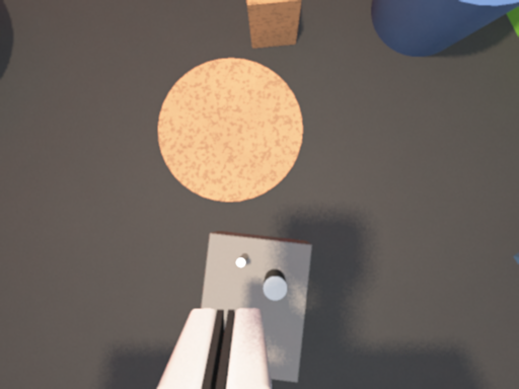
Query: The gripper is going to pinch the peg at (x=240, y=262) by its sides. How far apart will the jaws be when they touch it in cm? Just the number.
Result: 0.4
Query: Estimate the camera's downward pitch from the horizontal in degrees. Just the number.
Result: 86
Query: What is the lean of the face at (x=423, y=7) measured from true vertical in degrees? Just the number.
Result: 8
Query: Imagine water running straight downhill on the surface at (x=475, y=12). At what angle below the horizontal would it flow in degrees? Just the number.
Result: 82
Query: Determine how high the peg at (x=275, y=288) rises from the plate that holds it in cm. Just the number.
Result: 2.9
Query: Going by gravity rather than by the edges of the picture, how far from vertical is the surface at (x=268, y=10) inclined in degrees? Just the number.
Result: 0
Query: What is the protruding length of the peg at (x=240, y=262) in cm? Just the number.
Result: 3.0
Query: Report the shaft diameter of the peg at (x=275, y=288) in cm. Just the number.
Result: 1.2
